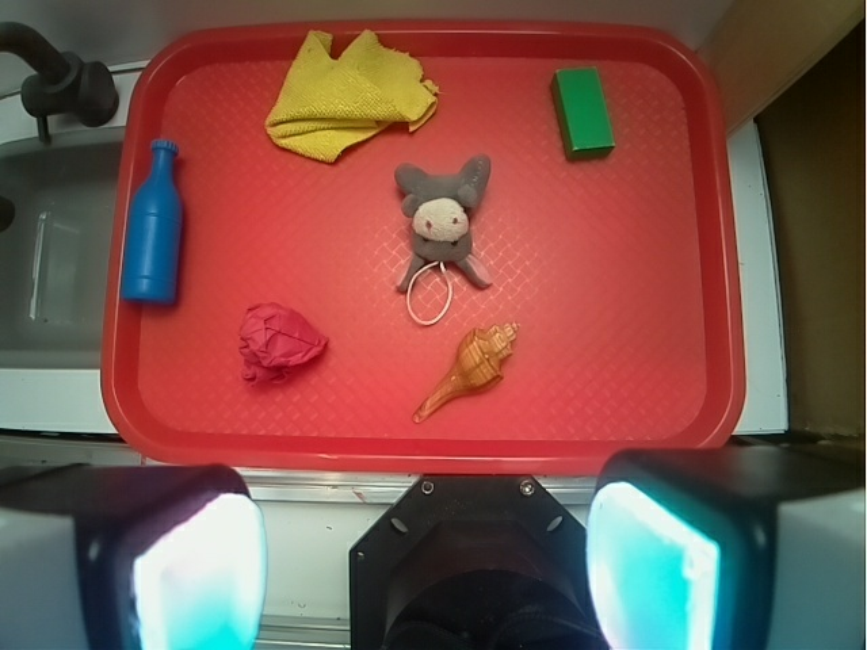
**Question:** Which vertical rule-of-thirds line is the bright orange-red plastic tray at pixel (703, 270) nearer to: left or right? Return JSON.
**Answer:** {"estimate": "right"}

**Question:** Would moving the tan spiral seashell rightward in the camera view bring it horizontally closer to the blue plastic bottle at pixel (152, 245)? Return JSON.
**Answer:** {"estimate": "no"}

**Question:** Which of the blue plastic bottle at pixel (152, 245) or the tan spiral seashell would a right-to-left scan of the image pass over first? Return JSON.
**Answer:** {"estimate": "the tan spiral seashell"}

